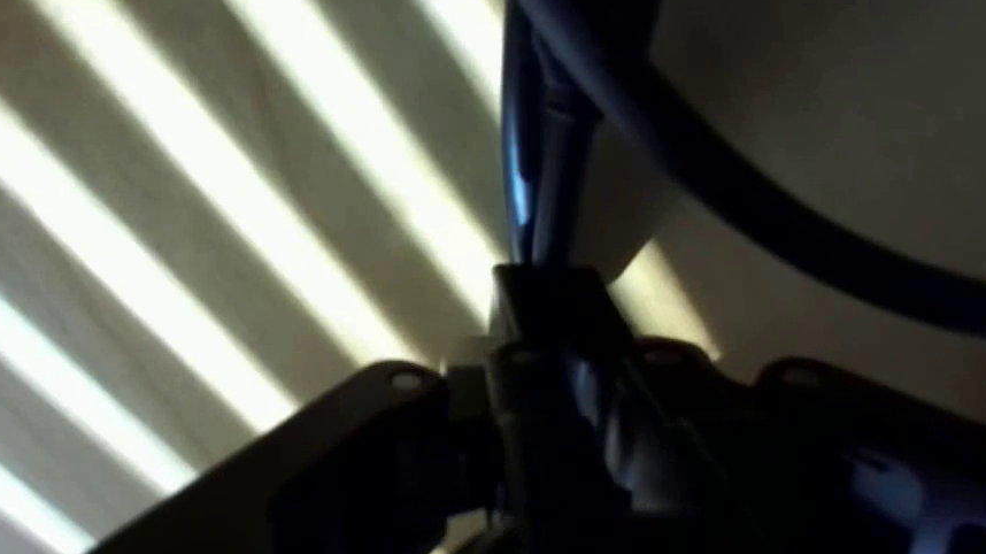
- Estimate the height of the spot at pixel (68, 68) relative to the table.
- about 0.000 metres
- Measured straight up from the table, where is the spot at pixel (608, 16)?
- about 0.033 metres
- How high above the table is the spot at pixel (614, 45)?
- about 0.038 metres
